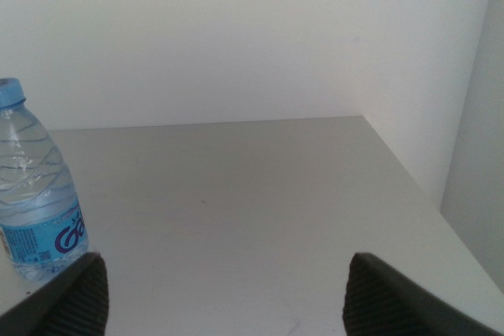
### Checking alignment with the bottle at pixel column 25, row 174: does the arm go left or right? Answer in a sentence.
The lateral correction needed for the bottle at pixel column 25, row 174 is to the left.

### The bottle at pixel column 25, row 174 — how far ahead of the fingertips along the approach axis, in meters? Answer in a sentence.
Along the gripper's pointing direction, the bottle at pixel column 25, row 174 lies ahead of the fingertips by 0.18 m.

